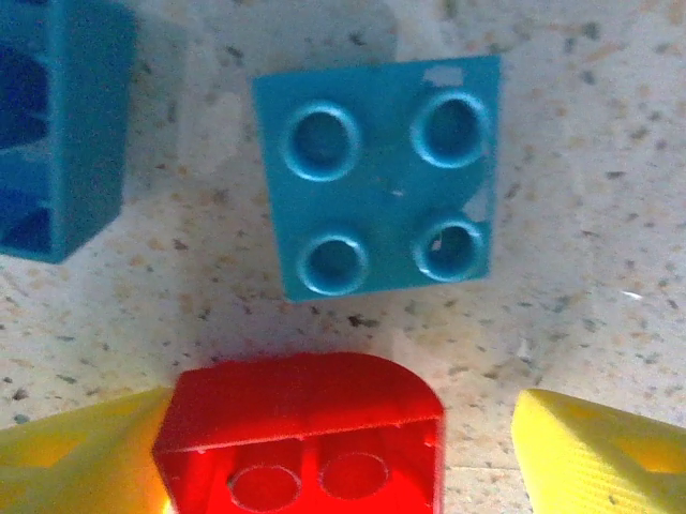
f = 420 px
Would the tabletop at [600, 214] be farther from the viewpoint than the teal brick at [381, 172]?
Yep

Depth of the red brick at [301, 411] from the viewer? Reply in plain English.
0.072 m from the camera.

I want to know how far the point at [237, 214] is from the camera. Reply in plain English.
Its depth is about 0.075 m.

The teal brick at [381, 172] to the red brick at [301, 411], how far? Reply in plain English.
Best guess: 0.043 m.

